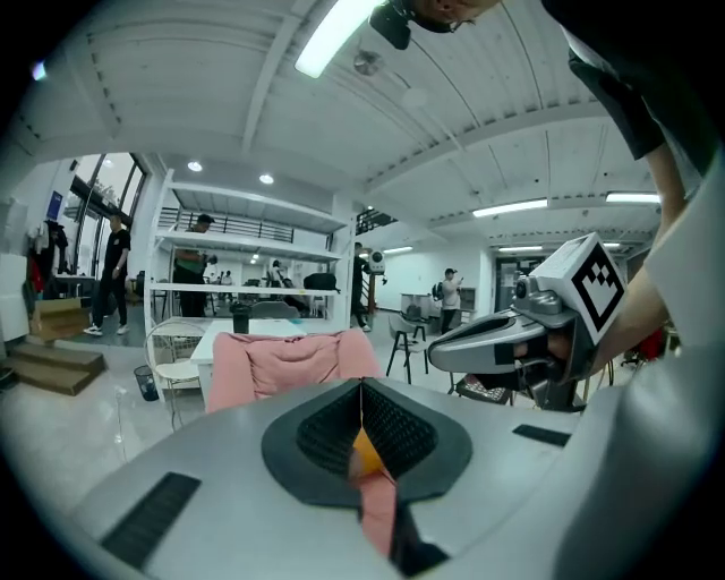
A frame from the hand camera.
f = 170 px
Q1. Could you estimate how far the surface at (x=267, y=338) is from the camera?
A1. 0.64 metres

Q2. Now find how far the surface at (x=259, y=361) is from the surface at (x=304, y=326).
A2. 1.35 metres

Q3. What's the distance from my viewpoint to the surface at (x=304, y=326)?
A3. 1.87 metres

